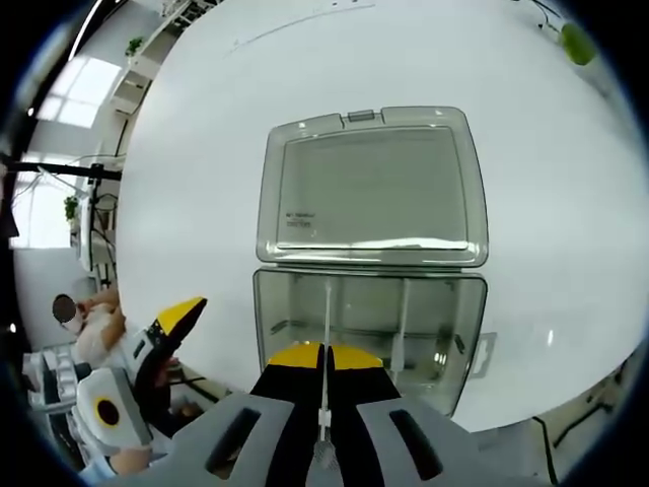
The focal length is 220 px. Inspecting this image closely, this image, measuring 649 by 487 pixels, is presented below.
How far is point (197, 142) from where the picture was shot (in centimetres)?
24.8

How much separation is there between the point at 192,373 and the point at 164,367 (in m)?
0.174

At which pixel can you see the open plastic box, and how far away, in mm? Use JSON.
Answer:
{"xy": [263, 304], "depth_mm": 158}

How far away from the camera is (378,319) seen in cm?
16.6

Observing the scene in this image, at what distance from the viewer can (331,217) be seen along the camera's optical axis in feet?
0.496

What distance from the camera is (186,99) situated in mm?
274

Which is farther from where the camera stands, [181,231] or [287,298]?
[181,231]

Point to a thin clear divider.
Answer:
(328, 310)

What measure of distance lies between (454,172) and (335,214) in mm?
91

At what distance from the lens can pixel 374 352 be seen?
0.167 meters

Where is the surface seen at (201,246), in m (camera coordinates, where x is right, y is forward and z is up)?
(-0.156, 0.240, 0.004)

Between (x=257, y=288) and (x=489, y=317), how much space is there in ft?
0.626

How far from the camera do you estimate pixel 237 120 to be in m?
0.219

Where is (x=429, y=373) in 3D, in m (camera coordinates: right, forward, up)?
(0.092, 0.150, -0.110)

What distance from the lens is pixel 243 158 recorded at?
213 millimetres

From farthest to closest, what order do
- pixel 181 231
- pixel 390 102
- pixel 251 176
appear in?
pixel 181 231
pixel 251 176
pixel 390 102

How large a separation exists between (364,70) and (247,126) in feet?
0.480

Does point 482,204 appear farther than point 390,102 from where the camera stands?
No

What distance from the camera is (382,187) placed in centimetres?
14.0
